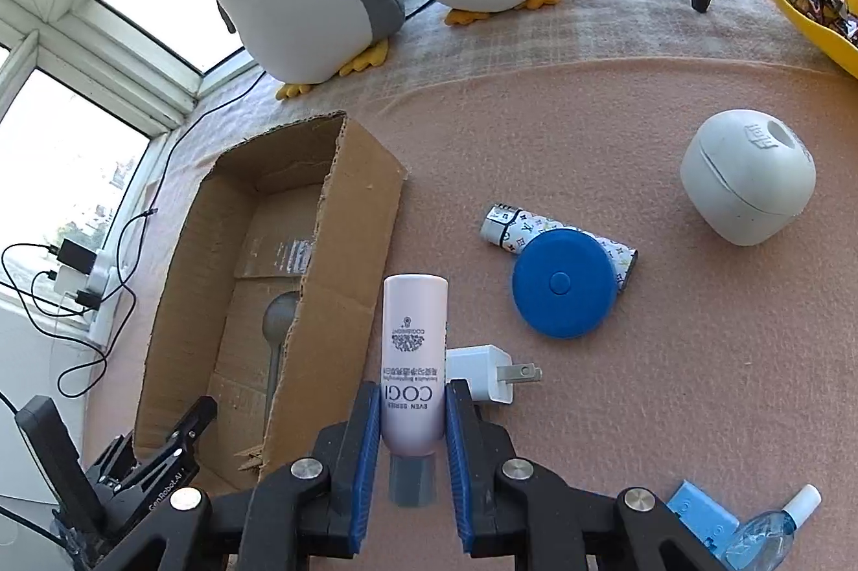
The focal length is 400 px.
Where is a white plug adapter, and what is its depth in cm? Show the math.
Location: (490, 372)
Edges: (492, 402), (494, 345)
Size in pixels = √((494 - 492)² + (402 - 345)²) = 57 px
Physical size ≈ 2.4 cm
Distance = focal length × physical size / size in pixels = 400 × 2.4 / 57 = 16.8 cm
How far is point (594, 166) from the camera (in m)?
0.195
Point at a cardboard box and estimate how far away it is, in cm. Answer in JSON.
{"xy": [299, 206], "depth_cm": 30.0}
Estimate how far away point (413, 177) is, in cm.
25.7
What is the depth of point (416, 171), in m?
0.258
